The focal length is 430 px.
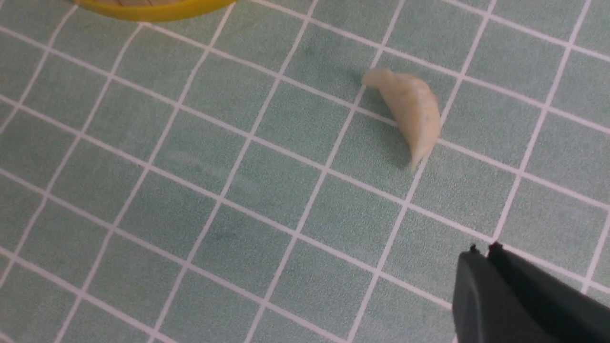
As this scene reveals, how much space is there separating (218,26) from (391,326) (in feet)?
0.678

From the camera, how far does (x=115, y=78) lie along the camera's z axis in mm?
274

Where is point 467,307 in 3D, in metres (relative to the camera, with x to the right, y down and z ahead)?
(0.031, 0.026, 0.088)

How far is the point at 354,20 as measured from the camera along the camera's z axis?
0.266 meters

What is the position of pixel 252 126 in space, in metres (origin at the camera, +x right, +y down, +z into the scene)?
(-0.037, -0.032, 0.259)

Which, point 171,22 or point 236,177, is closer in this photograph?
point 236,177

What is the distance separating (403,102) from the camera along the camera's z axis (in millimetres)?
231

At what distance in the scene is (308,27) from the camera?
26.8 centimetres

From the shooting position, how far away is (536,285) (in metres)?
0.091

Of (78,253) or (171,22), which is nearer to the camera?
(78,253)

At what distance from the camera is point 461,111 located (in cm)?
24.8

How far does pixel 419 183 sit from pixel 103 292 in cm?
19.0

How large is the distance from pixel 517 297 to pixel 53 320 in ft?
0.834

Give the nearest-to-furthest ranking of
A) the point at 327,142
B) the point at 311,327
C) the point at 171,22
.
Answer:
the point at 311,327 → the point at 327,142 → the point at 171,22

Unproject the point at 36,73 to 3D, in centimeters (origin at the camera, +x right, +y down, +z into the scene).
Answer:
(-18.0, -6.9, 28.1)

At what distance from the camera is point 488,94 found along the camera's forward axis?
0.249 m

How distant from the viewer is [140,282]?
0.247 metres

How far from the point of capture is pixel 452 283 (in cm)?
23.0

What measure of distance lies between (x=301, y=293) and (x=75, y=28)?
0.739 ft

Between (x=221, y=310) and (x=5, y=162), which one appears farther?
(x=5, y=162)

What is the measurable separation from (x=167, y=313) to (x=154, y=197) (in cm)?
6.7

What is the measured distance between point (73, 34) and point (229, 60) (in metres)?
0.108

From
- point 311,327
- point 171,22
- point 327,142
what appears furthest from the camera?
point 171,22
